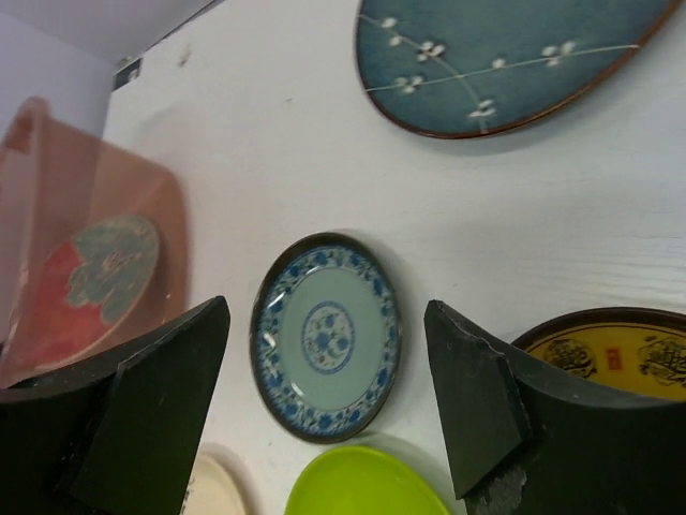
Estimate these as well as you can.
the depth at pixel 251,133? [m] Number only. 0.43
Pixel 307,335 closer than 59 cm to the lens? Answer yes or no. yes
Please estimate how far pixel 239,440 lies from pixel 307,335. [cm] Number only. 12
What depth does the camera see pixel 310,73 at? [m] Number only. 0.39
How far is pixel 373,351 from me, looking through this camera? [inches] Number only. 11
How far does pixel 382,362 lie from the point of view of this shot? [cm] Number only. 28
